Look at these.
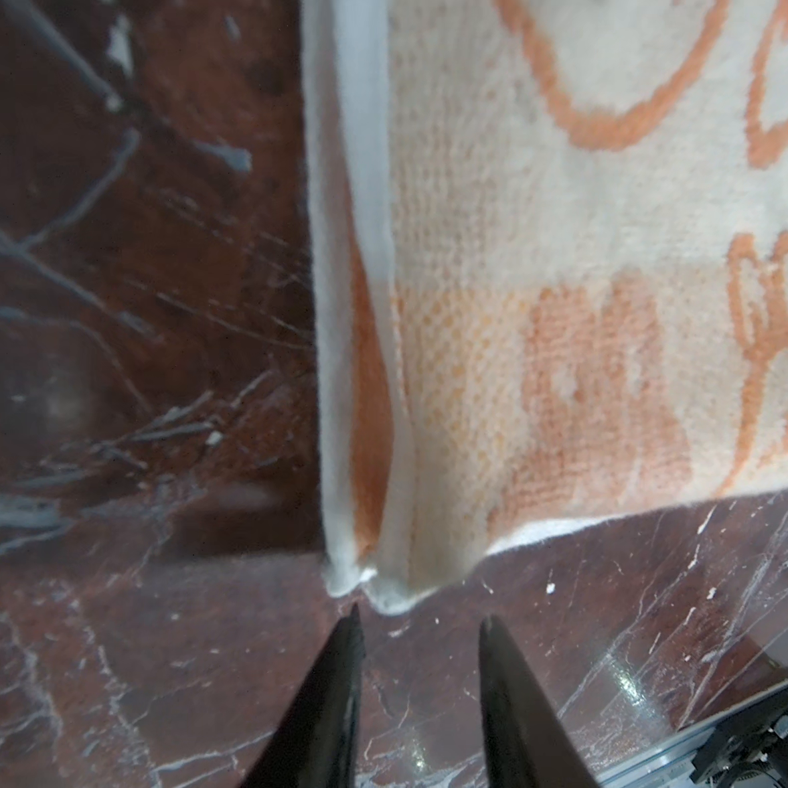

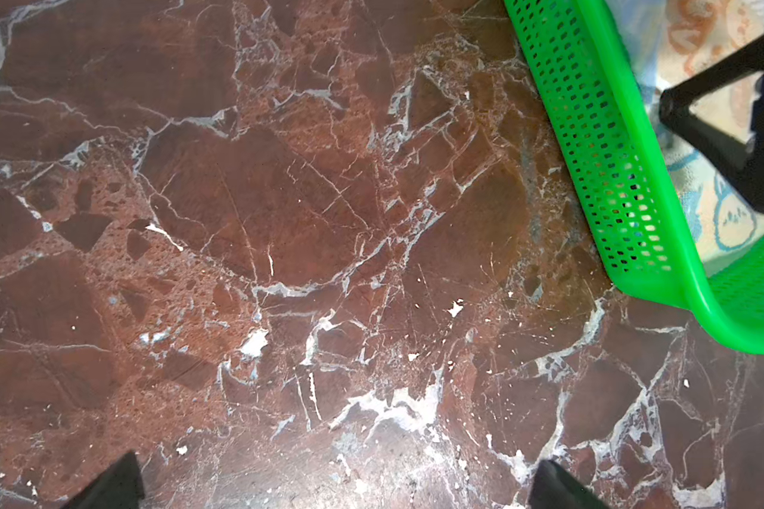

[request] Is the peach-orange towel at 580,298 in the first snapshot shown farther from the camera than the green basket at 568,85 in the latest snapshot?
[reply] No.
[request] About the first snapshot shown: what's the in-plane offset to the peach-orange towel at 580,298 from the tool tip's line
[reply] Right by 29 mm, up by 65 mm.
